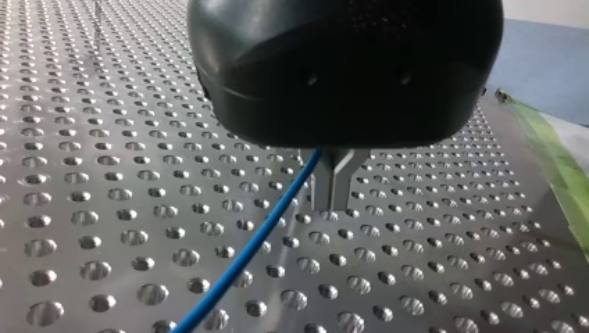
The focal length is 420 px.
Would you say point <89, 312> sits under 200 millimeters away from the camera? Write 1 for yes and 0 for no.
1
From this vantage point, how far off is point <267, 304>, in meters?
Roughly 0.136 meters.
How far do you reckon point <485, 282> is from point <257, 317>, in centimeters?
Estimated: 10.3 centimeters.
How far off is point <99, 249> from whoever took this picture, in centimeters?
13.9 centimeters from the camera.
